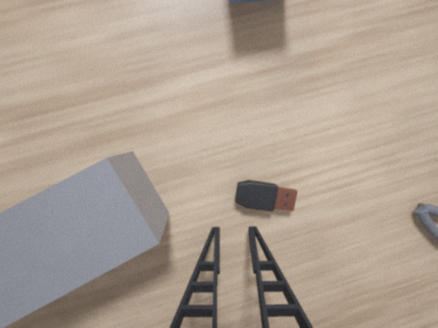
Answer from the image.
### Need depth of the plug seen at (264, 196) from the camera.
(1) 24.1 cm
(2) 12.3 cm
2

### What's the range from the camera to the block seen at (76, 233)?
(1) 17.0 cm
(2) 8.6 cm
2

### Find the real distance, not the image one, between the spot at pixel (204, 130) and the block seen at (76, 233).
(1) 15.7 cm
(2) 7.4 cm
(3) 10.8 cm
2

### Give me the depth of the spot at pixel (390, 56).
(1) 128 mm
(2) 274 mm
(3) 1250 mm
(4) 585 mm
1

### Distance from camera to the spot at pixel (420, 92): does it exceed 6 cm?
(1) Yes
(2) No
1

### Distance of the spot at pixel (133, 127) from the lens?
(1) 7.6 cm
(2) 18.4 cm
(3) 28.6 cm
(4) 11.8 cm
4

